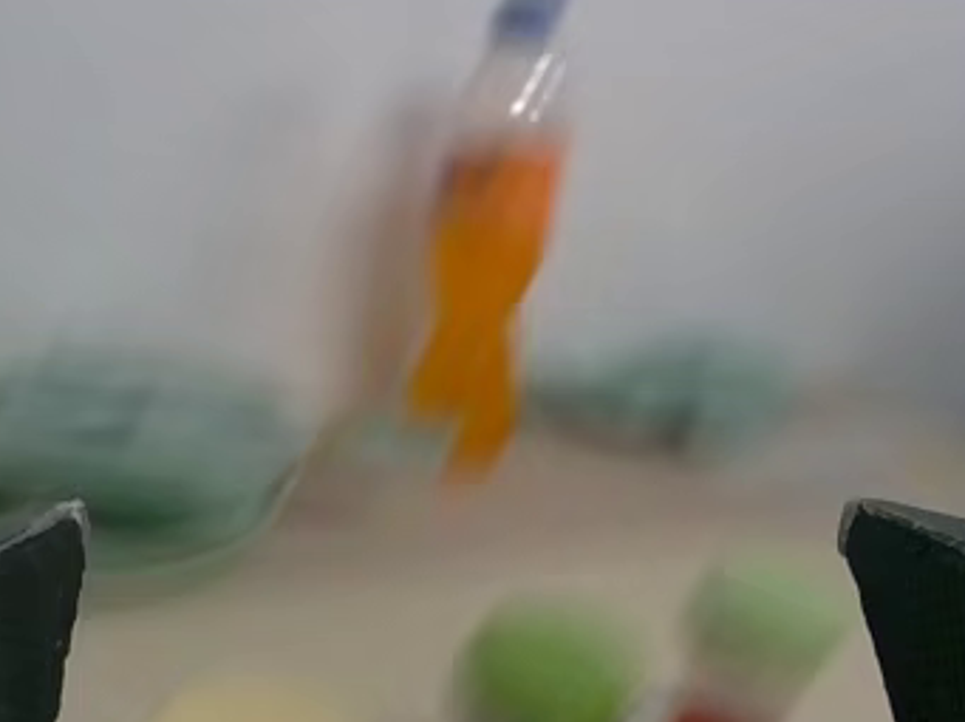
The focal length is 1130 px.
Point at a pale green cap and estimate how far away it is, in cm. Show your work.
Position in the image: (762, 615)
Edge pixels: (702, 584), (831, 655)
Size in pixels = sqrt((831 - 702)**2 + (655 - 584)**2) = 147 px
Real size ~ 3.3 cm
Distance from the camera = focal length * real size / size in pixels = 1130 * 3.3 / 147 = 25.4 cm
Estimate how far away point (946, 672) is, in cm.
8.6
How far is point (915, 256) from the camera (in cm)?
84.5
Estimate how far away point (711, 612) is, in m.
0.262
